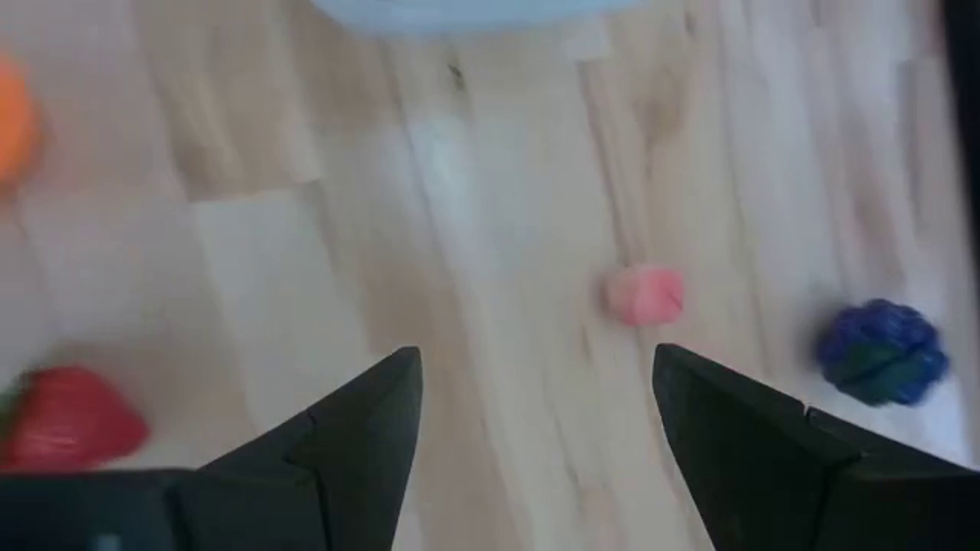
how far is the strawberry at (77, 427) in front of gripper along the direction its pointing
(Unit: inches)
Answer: 0.6 in
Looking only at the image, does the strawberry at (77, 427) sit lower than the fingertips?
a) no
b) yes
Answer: b
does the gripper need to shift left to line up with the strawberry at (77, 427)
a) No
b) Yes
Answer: b
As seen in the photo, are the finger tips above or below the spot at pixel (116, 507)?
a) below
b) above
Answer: b
